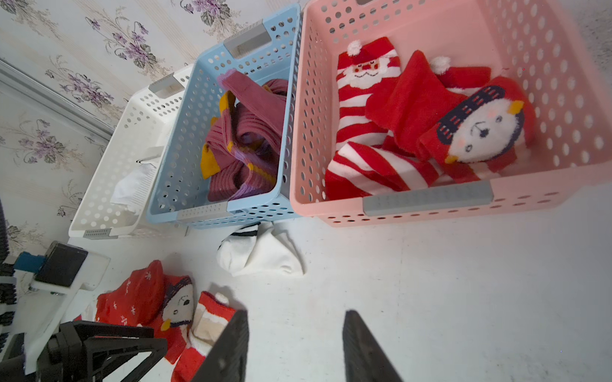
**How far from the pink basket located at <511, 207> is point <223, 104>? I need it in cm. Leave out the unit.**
31.8

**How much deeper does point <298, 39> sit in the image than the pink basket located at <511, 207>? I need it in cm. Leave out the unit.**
11.4

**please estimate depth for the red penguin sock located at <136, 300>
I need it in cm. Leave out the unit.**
33.2

